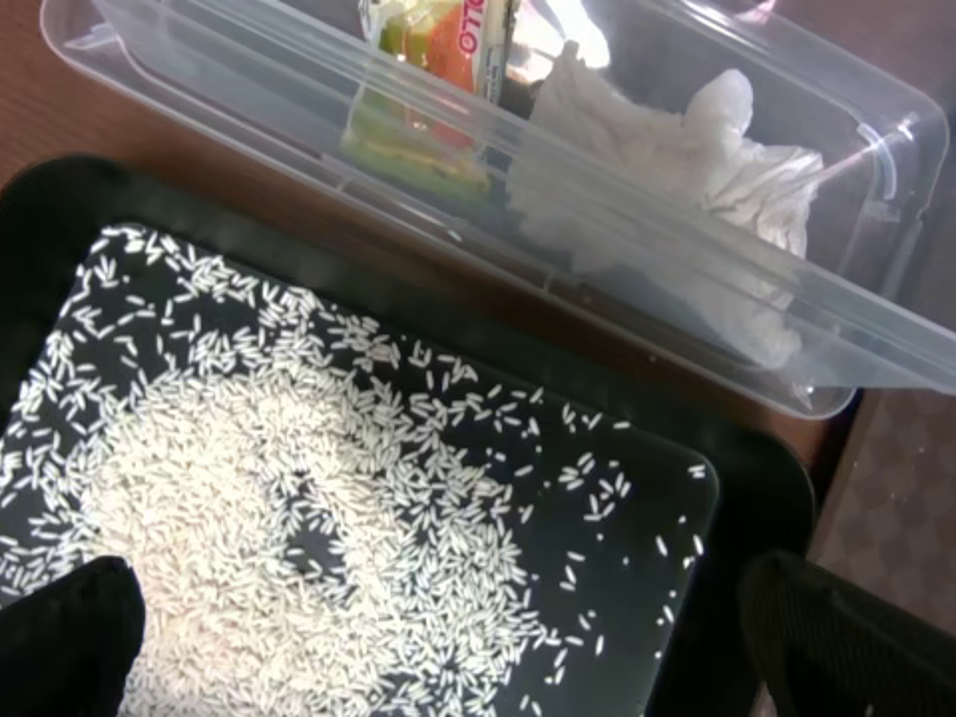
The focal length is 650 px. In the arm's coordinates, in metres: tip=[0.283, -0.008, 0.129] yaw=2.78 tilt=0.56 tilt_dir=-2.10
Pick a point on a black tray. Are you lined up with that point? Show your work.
Black tray: at (76, 196)
Going straight down, the gripper lands at: (391, 491)
Offset right in the image ≈ -0.106 m
Offset up in the image ≈ 0.097 m
Image right, in the arm's axes = (cos(yaw), sin(yaw)) = (cos(2.78), sin(2.78)) = (-0.935, 0.354)
Image up, in the arm's axes = (-sin(yaw), cos(yaw)) = (-0.354, -0.935)
Move = offset right * image right + offset up * image up = -0.106 * (-0.935, 0.354) + 0.097 * (-0.354, -0.935) = (0.065, -0.128) m
New position = tip + move = (0.283, -0.008) + (0.065, -0.128) = (0.348, -0.136) m
Distance to move = sqrt(0.065^2 + (-0.128)^2) = 0.144 m
Lined up (within 0.02 m)? 0.144 >= 0.02, so no
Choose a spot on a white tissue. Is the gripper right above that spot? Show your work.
White tissue: at (686, 156)
Going straight down, the gripper lands at: (391, 491)
Offset right in the image ≈ 0.094 m
Offset up in the image ≈ 0.114 m
Image right, in the arm's axes = (cos(yaw), sin(yaw)) = (cos(2.78), sin(2.78)) = (-0.935, 0.354)
Image up, in the arm's axes = (-sin(yaw), cos(yaw)) = (-0.354, -0.935)
Move = offset right * image right + offset up * image up = 0.094 * (-0.935, 0.354) + 0.114 * (-0.354, -0.935) = (-0.128, -0.073) m
New position = tip + move = (0.283, -0.008) + (-0.128, -0.073) = (0.155, -0.081) m
Distance to move = sqrt((-0.128)^2 + (-0.073)^2) = 0.147 m
Lined up (within 0.02 m)? 0.147 >= 0.02, so no
